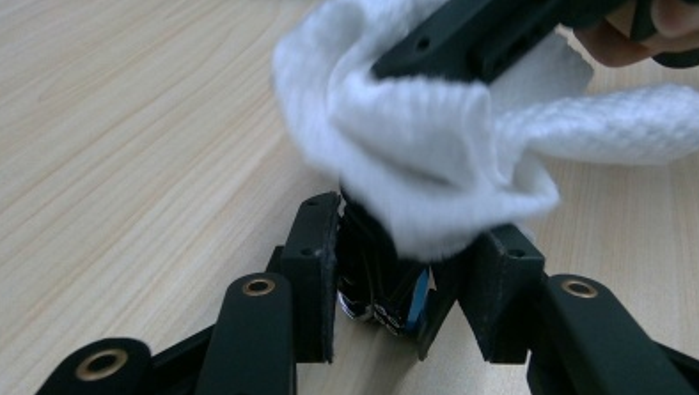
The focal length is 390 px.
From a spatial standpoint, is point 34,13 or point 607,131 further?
point 34,13

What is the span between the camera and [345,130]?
86mm

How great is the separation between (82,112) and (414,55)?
20.0 cm

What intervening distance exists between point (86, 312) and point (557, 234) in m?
0.189

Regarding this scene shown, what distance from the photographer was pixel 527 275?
0.069 m

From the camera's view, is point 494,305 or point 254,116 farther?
point 254,116

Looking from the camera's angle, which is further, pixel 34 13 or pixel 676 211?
pixel 34 13

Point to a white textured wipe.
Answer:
(428,154)

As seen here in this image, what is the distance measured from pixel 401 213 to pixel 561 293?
0.102 feet

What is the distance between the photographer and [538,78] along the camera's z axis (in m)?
0.093

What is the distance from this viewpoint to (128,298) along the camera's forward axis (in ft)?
0.473

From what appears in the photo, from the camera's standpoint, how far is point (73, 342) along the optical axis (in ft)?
0.440

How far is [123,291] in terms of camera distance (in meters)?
0.146

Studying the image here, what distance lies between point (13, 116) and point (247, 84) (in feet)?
0.392

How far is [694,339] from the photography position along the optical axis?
0.137 meters

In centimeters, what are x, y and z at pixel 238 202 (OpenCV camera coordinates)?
(-4.9, 0.2, 17.1)

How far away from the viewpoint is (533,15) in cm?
8.1

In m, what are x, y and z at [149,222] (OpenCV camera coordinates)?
(-0.084, 0.011, 0.165)
